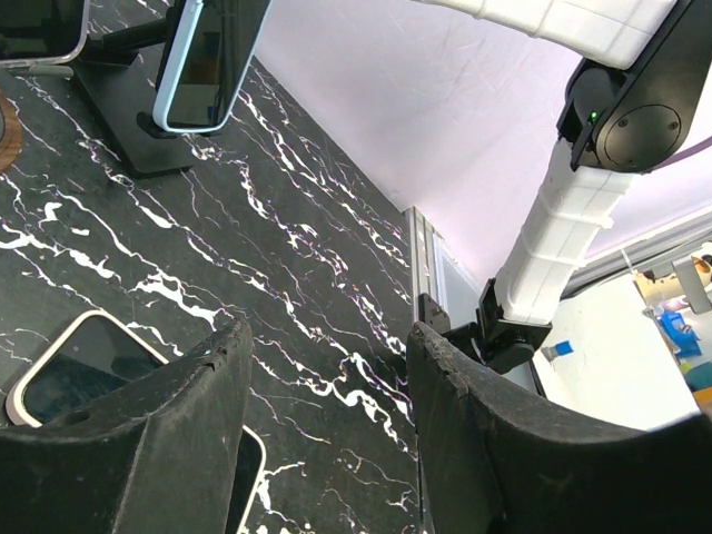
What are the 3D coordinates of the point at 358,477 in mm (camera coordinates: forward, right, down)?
(406, 2, 179)

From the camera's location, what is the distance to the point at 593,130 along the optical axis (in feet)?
1.22

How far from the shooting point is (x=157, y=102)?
1.036 feet

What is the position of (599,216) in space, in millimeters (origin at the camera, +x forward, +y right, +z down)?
(437, 216, -45)

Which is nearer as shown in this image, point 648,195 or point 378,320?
point 378,320

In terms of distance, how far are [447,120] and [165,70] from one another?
0.48m

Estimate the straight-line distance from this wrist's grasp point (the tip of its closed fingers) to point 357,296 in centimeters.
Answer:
39.5

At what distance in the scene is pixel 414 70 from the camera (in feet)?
2.12

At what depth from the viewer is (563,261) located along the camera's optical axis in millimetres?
479

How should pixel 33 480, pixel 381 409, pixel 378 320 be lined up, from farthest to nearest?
pixel 378 320
pixel 381 409
pixel 33 480

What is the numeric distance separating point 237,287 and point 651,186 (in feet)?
2.29

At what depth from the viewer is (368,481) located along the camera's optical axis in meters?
0.41

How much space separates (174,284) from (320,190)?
0.28m

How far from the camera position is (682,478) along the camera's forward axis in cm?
3.7

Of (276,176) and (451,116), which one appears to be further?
(451,116)

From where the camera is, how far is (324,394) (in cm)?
42.0

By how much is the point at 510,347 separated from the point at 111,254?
0.42 metres

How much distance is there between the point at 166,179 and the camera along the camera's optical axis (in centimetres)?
38.3

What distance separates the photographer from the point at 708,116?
680 millimetres

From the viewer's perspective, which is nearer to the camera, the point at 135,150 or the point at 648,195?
the point at 135,150

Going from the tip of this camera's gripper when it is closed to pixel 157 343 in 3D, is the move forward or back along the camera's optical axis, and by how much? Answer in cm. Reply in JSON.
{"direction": "forward", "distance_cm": 15.9}

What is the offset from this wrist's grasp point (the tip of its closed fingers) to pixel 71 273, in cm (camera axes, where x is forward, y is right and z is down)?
(13.2, -16.3, -1.5)

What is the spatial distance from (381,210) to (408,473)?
376mm

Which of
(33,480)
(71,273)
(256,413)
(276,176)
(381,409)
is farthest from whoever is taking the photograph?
(276,176)

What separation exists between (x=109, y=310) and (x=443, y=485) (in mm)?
258

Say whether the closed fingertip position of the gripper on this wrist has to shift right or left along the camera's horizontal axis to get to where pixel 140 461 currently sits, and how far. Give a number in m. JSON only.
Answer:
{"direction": "left", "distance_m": 0.020}

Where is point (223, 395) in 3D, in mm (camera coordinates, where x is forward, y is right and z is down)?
(108, -30, 29)
